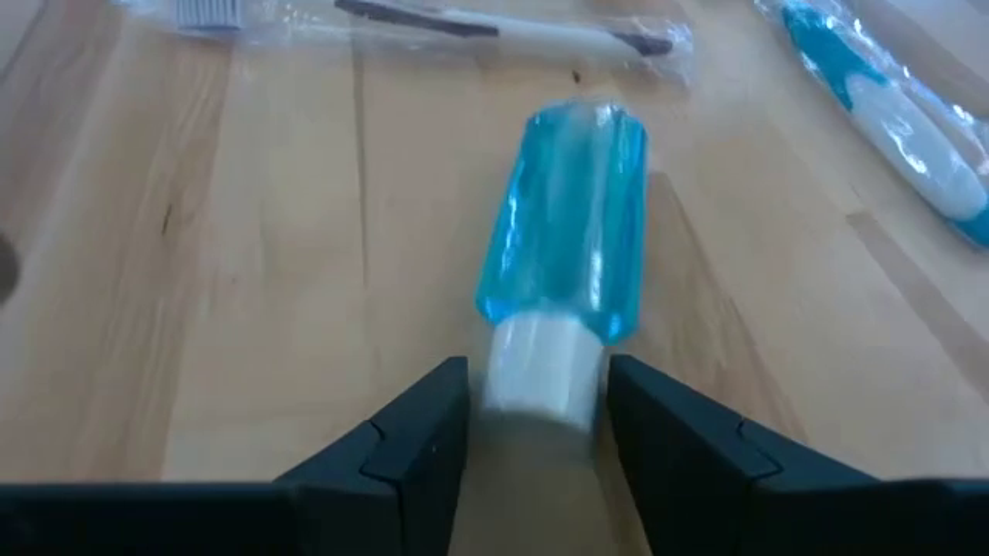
1 cm of clearance, enough for the white cap at (540, 363)? Reply YES or NO.

NO

Report the point-to-point distance between the white cap at (540, 363) and the teal-blue tube at (564, 216). Tell me briefly.

distance from the white cap at (540, 363) to the teal-blue tube at (564, 216) is roughly 3.6 cm

